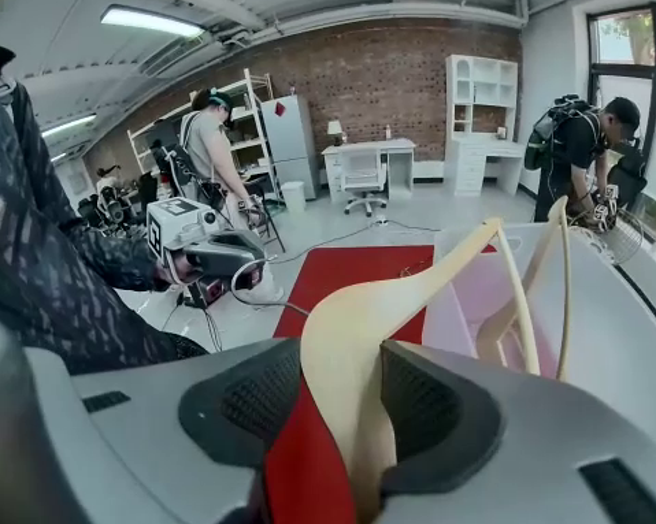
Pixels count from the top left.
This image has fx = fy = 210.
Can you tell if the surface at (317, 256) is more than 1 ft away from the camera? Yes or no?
yes

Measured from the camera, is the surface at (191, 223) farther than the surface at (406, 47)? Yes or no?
no

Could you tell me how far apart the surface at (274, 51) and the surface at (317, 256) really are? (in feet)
12.3 ft

